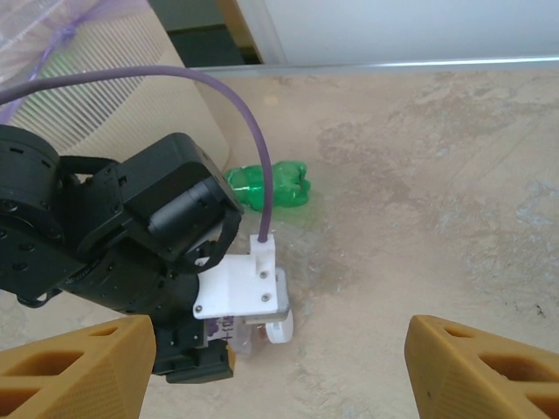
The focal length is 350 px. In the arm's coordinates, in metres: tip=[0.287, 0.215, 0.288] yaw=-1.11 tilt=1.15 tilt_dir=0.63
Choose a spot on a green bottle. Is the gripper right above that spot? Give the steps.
Green bottle: at (245, 181)
Going straight down, the gripper lands: below the image
Error right in the image ≈ -0.126 m
Error up in the image ≈ 0.269 m
Image right, in the arm's axes = (cos(yaw), sin(yaw)) = (cos(-1.11), sin(-1.11)) = (0.445, -0.896)
Image up, in the arm's axes = (-sin(yaw), cos(yaw)) = (0.896, 0.445)
Move = error right × image right + error up × image up = -0.126 × (0.445, -0.896) + 0.269 × (0.896, 0.445) = (0.185, 0.233) m
Target = tip + move = (0.287, 0.215) + (0.185, 0.233) = (0.472, 0.448) m
Distance to move = √(0.185² + 0.233²) = 0.298 m
Lined up (within 0.02 m)? 0.298 ≥ 0.02, so no
